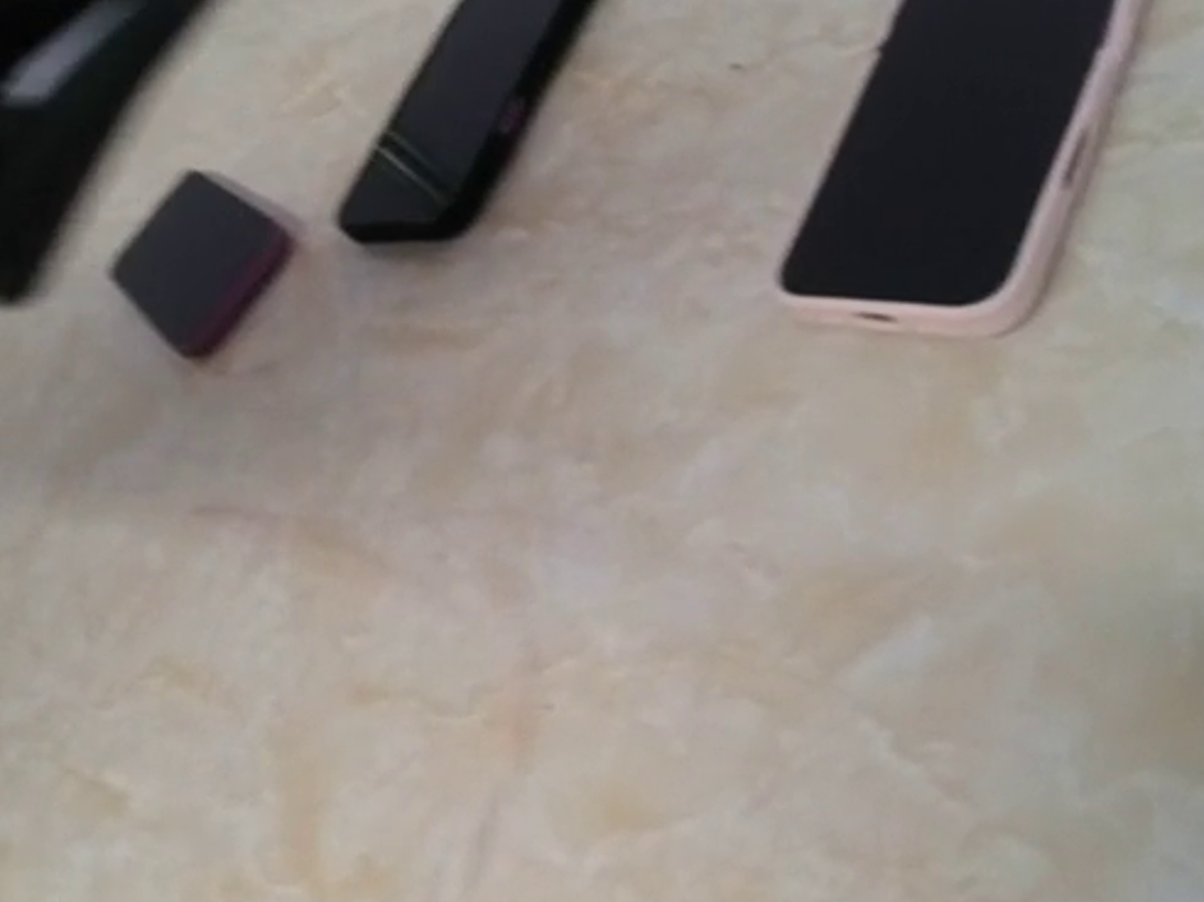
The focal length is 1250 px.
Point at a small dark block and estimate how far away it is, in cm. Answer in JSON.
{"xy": [202, 261], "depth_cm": 55.4}
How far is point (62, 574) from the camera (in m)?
0.518
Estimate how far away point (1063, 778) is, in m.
0.237
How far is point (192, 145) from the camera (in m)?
0.653
